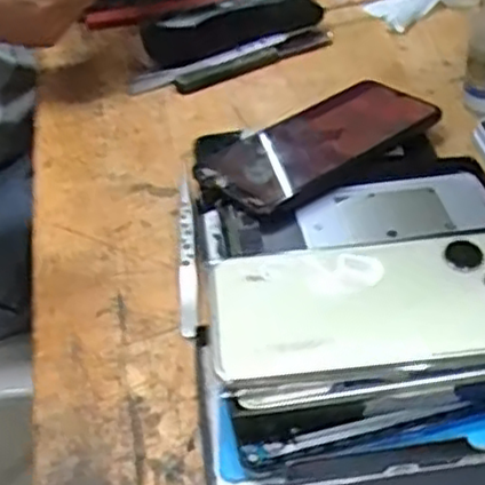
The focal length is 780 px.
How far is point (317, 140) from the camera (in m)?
0.513
